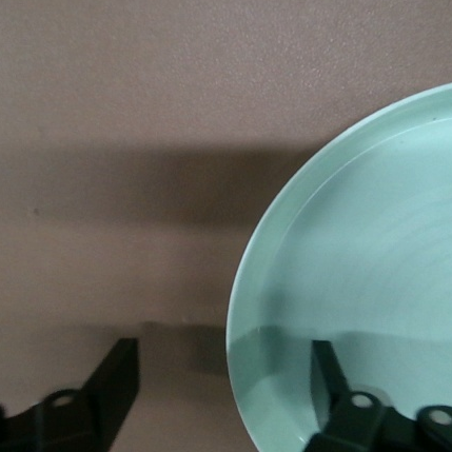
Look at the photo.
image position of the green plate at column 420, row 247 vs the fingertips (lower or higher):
higher
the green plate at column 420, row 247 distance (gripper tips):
9 cm
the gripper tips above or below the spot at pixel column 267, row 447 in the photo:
above
